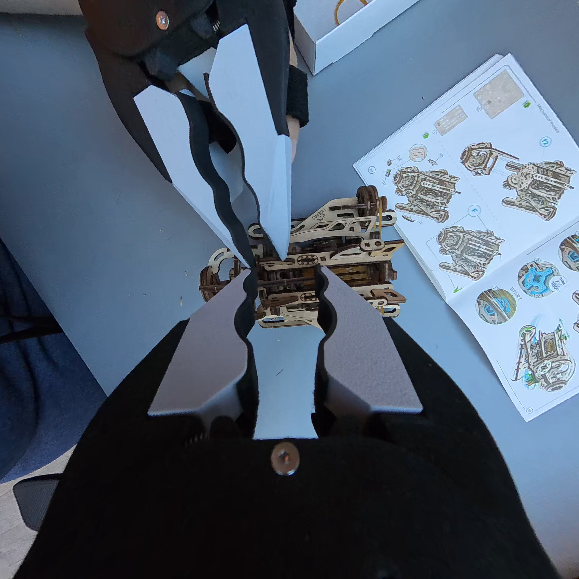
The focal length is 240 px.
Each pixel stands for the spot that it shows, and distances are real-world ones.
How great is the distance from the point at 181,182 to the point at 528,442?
15.24 inches

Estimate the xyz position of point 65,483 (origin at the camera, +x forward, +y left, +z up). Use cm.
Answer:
(5.0, 4.6, -4.0)

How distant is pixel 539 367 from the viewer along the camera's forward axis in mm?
235

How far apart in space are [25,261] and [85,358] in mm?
113

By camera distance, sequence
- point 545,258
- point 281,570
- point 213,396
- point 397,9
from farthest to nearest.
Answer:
1. point 545,258
2. point 397,9
3. point 213,396
4. point 281,570

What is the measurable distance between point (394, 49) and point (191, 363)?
0.285m

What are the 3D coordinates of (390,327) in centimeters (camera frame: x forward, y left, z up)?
(9.0, -3.7, -1.4)

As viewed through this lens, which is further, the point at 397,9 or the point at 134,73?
the point at 397,9

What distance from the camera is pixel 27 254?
244 millimetres

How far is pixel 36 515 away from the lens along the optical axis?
400 millimetres

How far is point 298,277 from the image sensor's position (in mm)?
166

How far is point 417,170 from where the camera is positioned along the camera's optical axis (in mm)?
215

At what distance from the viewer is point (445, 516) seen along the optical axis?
43 mm

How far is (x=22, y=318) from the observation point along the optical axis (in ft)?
0.761

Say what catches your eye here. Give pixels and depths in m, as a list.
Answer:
- white box (338, 37): 0.183 m

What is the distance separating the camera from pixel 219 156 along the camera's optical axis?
15.4 centimetres

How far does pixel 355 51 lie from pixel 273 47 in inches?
6.32

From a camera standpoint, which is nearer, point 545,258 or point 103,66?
point 103,66
